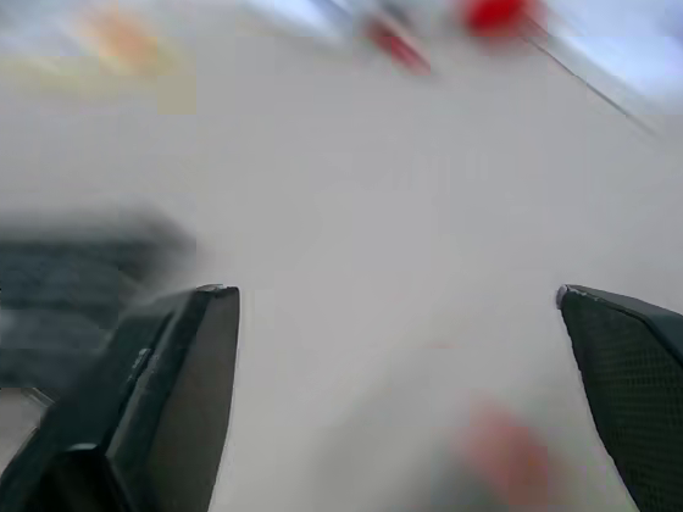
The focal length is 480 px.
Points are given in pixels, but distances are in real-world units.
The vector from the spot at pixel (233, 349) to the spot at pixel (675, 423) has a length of 2.9in.
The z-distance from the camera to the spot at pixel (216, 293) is 3.4in.
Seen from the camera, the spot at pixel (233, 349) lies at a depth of 3.7in.
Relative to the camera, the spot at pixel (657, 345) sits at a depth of 2.8in.
